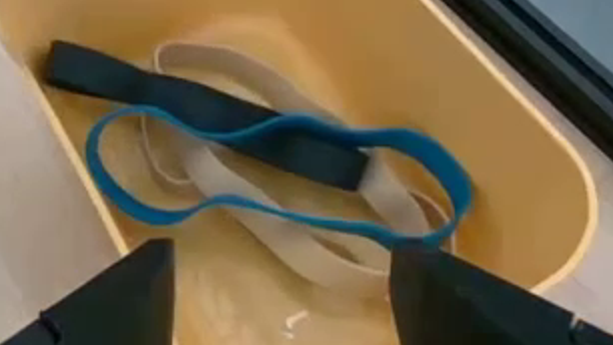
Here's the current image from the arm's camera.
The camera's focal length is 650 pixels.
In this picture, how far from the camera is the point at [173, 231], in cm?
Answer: The depth is 27.1 centimetres.
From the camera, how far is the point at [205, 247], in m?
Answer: 0.269 metres, roughly.
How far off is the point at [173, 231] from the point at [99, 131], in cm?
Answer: Roughly 5.3 centimetres in a straight line.
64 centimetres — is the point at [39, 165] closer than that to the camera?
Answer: Yep
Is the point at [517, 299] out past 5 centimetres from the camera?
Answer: Yep
